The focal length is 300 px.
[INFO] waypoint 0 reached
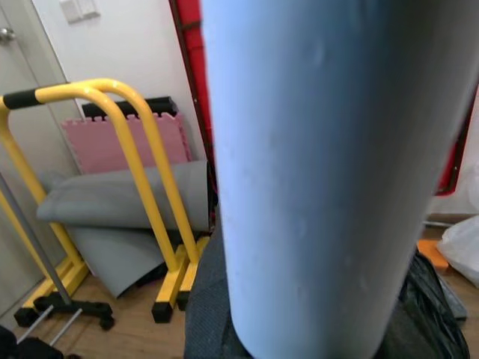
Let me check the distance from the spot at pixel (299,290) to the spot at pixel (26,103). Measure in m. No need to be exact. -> 0.98
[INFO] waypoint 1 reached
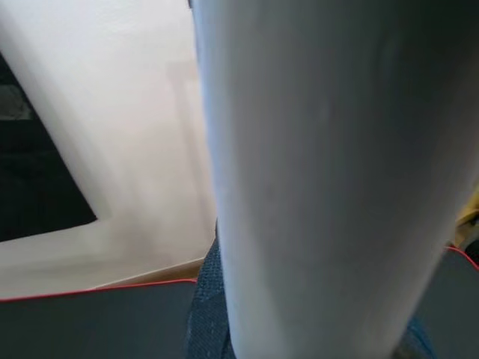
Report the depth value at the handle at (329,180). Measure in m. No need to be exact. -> 0.06
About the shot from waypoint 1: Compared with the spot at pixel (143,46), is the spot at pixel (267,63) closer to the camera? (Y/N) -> Y
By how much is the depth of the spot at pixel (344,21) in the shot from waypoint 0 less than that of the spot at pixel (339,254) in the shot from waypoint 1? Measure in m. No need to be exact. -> 0.03
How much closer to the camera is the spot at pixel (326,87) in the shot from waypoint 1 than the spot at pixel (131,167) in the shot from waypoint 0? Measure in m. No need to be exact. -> 0.80
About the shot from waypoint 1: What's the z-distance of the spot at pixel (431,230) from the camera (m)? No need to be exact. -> 0.08
